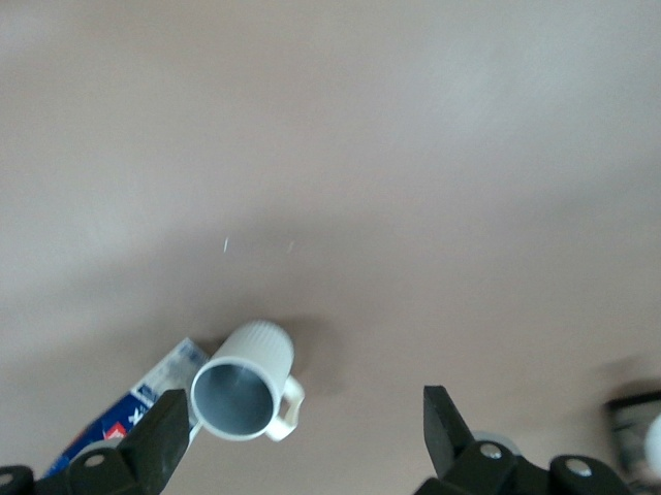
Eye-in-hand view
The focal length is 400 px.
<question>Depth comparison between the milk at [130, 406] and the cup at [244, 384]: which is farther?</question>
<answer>The cup, by depth.</answer>
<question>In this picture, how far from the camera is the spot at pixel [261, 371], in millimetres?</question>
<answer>It's about 356 mm away.</answer>
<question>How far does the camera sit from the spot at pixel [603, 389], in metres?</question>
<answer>The spot at pixel [603, 389] sits about 0.428 m away.</answer>
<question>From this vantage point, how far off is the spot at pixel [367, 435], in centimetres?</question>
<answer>I'd say 46.8 cm.</answer>
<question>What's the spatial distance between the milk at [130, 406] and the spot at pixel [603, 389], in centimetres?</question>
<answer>~48.1 cm</answer>
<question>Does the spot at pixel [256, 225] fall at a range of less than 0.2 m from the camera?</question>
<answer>no</answer>
